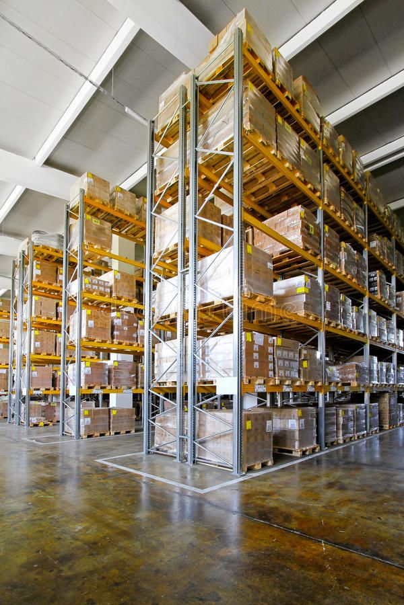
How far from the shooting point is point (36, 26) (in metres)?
7.74

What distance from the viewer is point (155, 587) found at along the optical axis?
2490 millimetres

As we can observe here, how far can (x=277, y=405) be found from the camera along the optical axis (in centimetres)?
951

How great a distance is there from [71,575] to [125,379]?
7.51 m

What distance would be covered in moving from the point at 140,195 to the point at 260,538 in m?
13.1

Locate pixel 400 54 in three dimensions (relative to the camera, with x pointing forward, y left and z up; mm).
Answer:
(8219, -4189, 5238)

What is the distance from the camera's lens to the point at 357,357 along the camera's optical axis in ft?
32.5

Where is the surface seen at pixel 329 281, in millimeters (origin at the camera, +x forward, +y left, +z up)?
(9789, -3200, 515)

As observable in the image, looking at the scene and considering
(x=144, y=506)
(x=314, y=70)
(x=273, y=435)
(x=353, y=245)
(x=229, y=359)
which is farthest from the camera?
(x=353, y=245)

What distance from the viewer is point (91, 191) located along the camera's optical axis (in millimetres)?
9617

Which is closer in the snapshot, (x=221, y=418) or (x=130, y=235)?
(x=221, y=418)

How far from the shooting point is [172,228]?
7.03m

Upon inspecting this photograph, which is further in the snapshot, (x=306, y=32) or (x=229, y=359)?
(x=306, y=32)

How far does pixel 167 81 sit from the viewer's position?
9.01m

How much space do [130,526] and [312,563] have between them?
62.3 inches

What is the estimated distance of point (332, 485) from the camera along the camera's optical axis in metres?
4.90

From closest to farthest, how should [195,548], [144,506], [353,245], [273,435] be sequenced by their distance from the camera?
[195,548] < [144,506] < [273,435] < [353,245]

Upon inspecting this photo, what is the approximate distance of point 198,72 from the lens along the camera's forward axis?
6.65m

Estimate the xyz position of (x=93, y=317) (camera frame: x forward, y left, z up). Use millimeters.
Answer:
(9414, 2623, -365)

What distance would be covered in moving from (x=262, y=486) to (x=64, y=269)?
718cm

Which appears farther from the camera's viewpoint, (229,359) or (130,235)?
(130,235)

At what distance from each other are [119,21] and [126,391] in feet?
26.7

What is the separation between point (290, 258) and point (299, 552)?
5.70 metres
